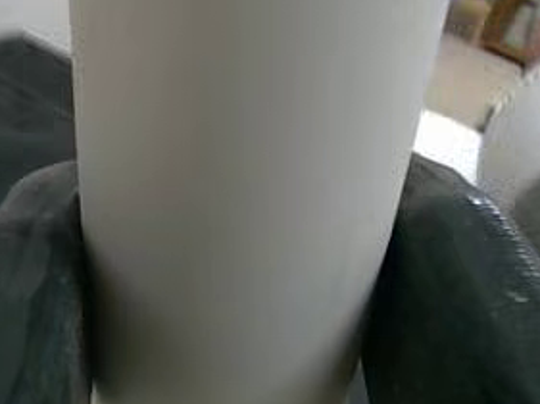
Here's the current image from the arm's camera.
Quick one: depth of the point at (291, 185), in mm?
About 65 mm.
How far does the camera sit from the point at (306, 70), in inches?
Roughly 2.4 in.
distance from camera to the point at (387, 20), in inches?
That's 2.4 in.
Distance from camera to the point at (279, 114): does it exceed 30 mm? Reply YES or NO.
YES
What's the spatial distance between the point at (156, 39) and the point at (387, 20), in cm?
~1.8 cm
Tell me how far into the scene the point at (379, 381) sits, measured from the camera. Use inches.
Depth: 3.2 in.
